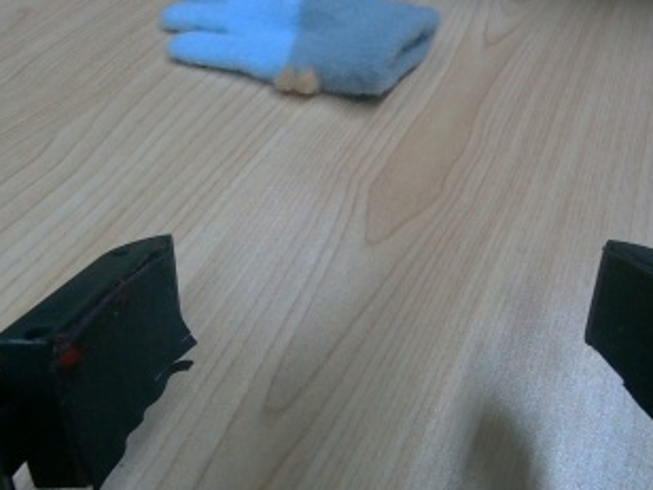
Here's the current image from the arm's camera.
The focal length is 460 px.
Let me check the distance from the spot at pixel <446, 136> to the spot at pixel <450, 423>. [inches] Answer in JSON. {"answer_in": 4.2}
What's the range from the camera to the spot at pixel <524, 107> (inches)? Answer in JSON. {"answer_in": 7.2}
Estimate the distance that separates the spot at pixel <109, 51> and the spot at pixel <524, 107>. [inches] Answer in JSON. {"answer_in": 7.4}
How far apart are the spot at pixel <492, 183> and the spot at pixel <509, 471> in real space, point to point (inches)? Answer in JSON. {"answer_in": 3.7}
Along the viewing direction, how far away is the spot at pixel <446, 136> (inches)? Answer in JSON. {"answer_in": 6.8}
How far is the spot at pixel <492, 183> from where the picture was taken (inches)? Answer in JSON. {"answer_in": 6.2}
